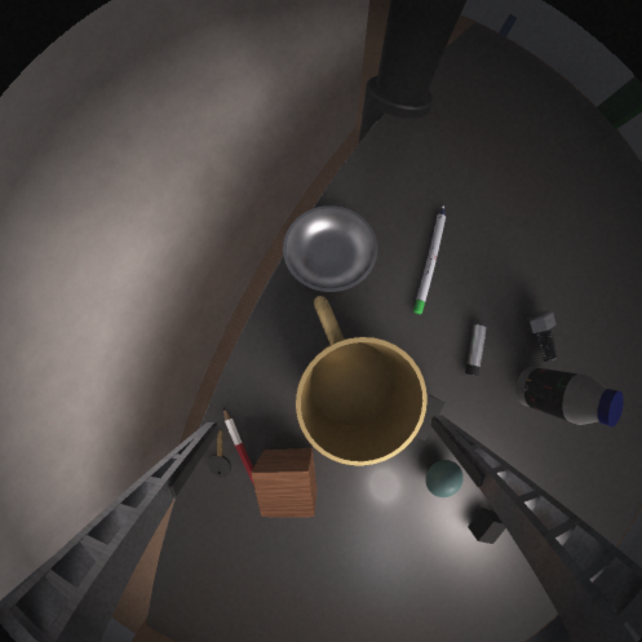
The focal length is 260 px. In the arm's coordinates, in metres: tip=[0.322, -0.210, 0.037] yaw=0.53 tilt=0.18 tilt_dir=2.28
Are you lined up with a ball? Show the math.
Ball: at (445, 478)
Going straight down, the gripper lands at: (328, 379)
Error right in the picture: about 0.108 m
Error up in the picture: about -0.096 m
Picture right, in the arm's axes = (cos(yaw), sin(yaw)) = (cos(0.53), sin(0.53)) = (0.863, 0.506)
Picture up, in the arm's axes = (-sin(yaw), cos(yaw)) = (-0.506, 0.863)
Move = error right * picture right + error up * picture up = 0.108 * (0.863, 0.506) + (-0.096) * (-0.506, 0.863) = (0.142, -0.028) m
Goal = tip + move = (0.322, -0.210) + (0.142, -0.028) = (0.464, -0.238) m
Length of the move = sqrt(0.142^2 + (-0.028)^2) = 0.145 m
Lined up (within 0.02 m)? 0.145 >= 0.02, so no
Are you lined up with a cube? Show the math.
Cube: at (286, 483)
Going straight down, the gripper lands at: (328, 379)
Error right in the picture: about -0.037 m
Error up in the picture: about -0.081 m
Picture right, in the arm's axes = (cos(yaw), sin(yaw)) = (cos(0.53), sin(0.53)) = (0.863, 0.506)
Picture up, in the arm's axes = (-sin(yaw), cos(yaw)) = (-0.506, 0.863)
Move = error right * picture right + error up * picture up = -0.037 * (0.863, 0.506) + (-0.081) * (-0.506, 0.863) = (0.009, -0.089) m
Goal = tip + move = (0.322, -0.210) + (0.009, -0.089) = (0.331, -0.299) m
Length of the move = sqrt(0.009^2 + (-0.089)^2) = 0.089 m
Lined up (within 0.02 m)? 0.089 >= 0.02, so no
